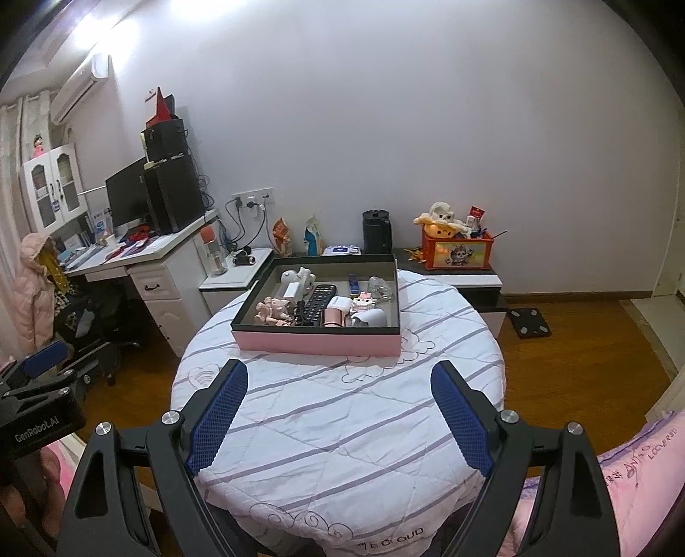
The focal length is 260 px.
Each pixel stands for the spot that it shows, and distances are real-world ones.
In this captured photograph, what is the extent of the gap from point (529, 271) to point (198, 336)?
174.7 centimetres

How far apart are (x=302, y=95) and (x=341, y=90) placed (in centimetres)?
18.9

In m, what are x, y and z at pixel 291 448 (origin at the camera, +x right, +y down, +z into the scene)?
(-0.058, 0.195, 0.289)

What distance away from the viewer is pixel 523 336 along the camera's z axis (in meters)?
1.23

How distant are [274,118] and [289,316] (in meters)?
1.11

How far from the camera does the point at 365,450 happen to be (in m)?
0.28

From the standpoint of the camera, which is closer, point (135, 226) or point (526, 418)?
point (526, 418)

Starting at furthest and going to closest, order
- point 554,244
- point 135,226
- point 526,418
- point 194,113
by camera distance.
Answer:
1. point 135,226
2. point 554,244
3. point 194,113
4. point 526,418

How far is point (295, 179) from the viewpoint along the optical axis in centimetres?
125.8

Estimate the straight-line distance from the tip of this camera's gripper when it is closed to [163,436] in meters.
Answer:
0.09

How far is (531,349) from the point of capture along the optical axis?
1156 millimetres

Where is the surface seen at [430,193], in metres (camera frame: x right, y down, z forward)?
(0.466, -0.502, 1.210)

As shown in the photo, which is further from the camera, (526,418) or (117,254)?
(117,254)

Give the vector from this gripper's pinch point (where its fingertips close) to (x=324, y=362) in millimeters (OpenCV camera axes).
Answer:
(-22, 72, 280)

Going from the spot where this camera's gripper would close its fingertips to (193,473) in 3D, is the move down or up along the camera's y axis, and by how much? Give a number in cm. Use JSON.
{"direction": "down", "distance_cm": 1.7}

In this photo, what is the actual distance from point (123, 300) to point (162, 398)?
787mm

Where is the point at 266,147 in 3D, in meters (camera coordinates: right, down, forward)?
(-0.366, -0.748, 1.169)

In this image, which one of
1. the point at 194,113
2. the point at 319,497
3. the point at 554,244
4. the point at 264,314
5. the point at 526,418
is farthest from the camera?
the point at 554,244

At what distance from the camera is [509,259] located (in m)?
1.33

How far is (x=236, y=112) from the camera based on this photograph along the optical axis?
3.475 ft

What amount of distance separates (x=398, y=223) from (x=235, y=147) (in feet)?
3.18

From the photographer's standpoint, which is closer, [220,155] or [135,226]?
[220,155]

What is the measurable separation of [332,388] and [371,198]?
43.74 inches

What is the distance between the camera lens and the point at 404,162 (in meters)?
1.14

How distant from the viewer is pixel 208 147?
117.8 centimetres

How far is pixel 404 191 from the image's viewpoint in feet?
4.02

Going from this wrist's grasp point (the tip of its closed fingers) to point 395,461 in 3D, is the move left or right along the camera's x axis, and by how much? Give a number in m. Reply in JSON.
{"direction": "right", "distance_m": 0.067}
